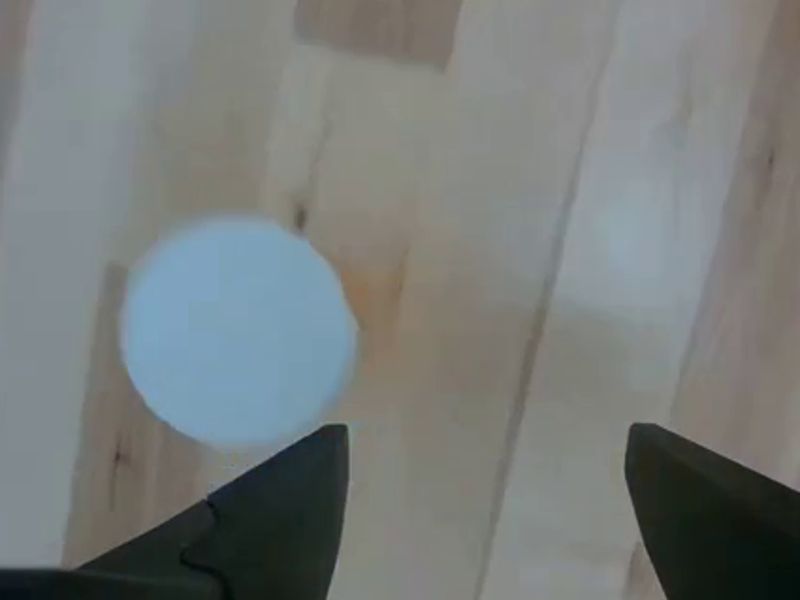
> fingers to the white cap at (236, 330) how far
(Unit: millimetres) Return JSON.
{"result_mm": 53}
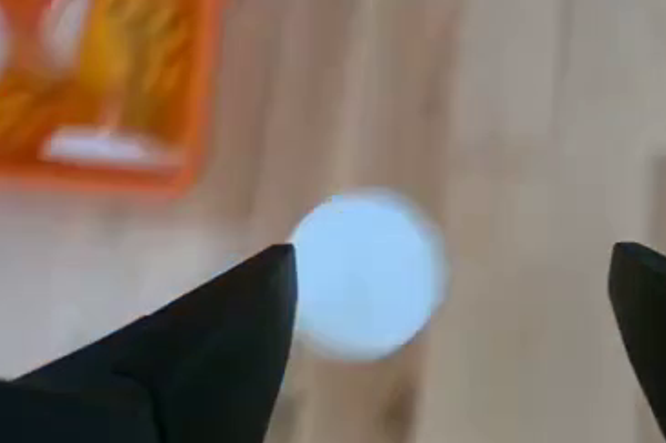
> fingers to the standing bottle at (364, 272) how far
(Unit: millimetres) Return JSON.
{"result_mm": 59}
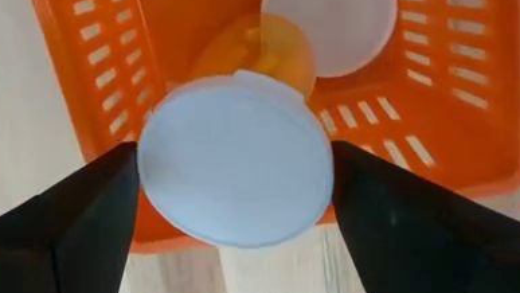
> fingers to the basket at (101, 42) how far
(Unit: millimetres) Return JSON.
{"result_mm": 50}
